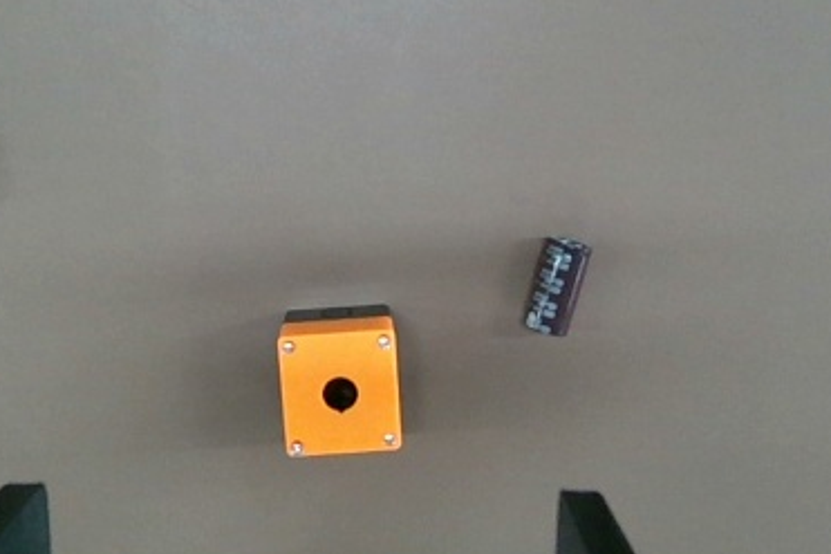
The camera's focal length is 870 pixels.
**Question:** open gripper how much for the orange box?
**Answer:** ~0.072 metres

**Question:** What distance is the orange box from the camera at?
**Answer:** ~0.533 metres

